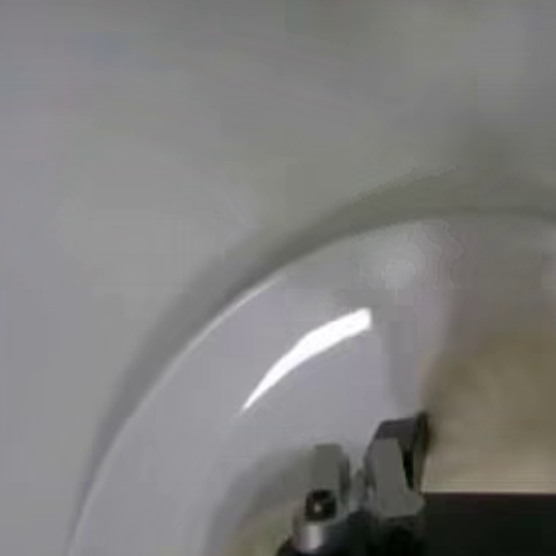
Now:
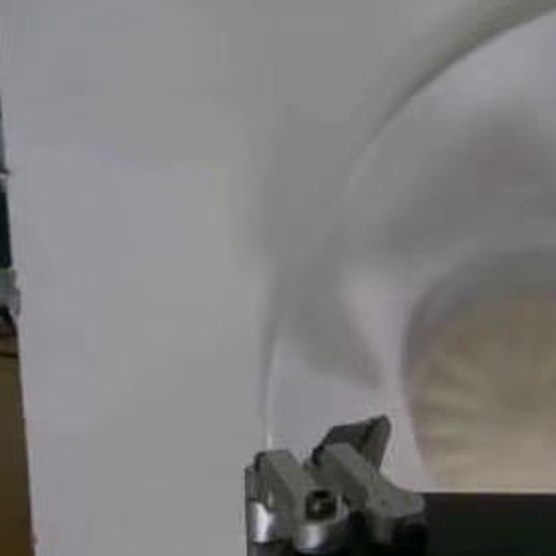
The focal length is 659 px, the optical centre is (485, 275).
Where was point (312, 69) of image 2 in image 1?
[131, 279]
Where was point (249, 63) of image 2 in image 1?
[73, 275]
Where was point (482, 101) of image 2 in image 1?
[275, 317]
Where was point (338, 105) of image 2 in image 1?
[154, 312]
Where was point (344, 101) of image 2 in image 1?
[160, 308]
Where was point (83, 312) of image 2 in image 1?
out of view
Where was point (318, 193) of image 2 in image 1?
[133, 393]
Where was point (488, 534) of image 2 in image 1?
on the gripper
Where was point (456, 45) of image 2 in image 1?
[265, 255]
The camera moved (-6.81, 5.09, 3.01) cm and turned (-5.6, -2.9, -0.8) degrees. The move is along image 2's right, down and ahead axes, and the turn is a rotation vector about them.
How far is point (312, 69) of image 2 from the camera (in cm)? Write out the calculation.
In image 1: (131, 279)
Lens distortion: small
Without the rotation = (131, 279) rotated by (5.6, 2.9, 0.8) degrees = (172, 211)
Disparity in y = 211 - 69 = 142 px
Pixels from centre = 211 - 275 = -64 px
Depth = (focal length * move down - pixels from centre * move ahead) / disparity = (659 * 5.09 - (-64) * 3.01) / 142 = (3354.31 - (-192.64)) / 142 = 3546.95 / 142 = 25.0 cm
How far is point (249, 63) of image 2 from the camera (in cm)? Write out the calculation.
In image 1: (73, 275)
Lens distortion: small
Without the rotation = (73, 275) rotated by (5.6, 2.9, 0.8) degrees = (117, 206)
Disparity in y = 206 - 63 = 143 px
Pixels from centre = 206 - 275 = -69 px
Depth = (focal length * move down - pixels from centre * move ahead) / disparity = (659 * 5.09 - (-69) * 3.01) / 143 = (3354.31 - (-207.69)) / 143 = 3562 / 143 = 24.9 cm
